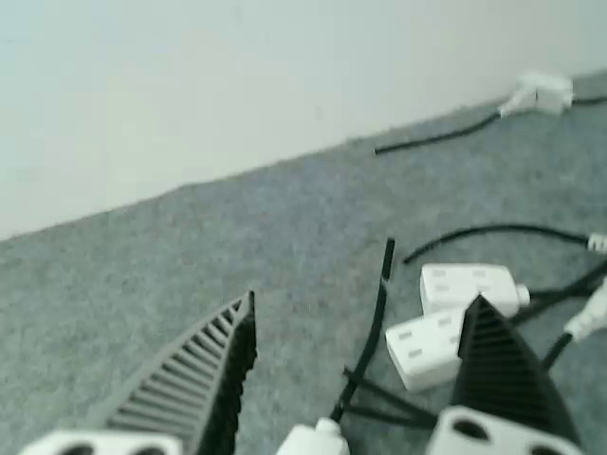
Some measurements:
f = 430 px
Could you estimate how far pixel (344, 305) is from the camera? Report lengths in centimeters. 27.4
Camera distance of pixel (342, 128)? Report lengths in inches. 17.8
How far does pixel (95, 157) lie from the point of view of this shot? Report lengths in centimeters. 43.3
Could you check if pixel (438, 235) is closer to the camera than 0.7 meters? yes
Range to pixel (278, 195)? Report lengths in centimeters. 39.9
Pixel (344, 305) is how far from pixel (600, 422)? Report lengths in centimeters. 14.0
